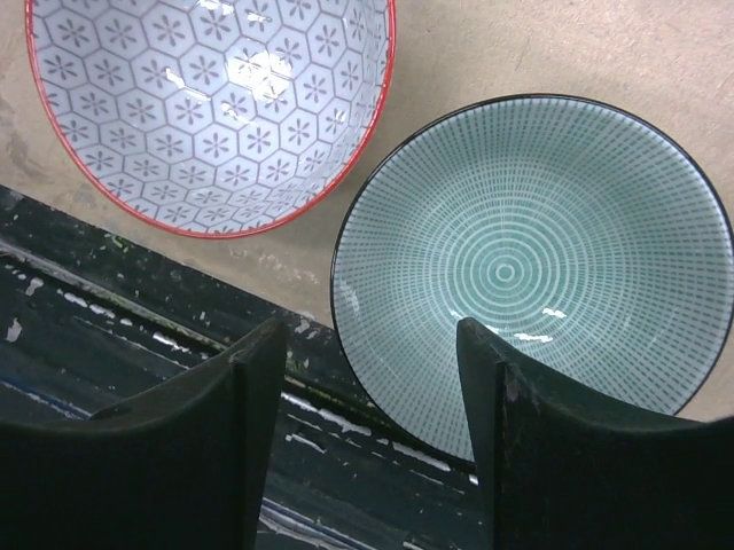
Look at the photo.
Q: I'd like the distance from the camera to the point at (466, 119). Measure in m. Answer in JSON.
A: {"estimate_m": 0.123}
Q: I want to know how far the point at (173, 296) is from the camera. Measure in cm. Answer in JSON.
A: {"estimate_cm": 22.6}
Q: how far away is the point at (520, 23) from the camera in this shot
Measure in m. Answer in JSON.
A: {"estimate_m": 0.166}
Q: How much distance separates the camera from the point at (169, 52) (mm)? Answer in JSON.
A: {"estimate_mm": 168}
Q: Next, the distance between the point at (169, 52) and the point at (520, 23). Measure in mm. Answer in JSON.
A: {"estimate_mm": 132}
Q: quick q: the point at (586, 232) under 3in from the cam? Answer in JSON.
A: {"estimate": false}
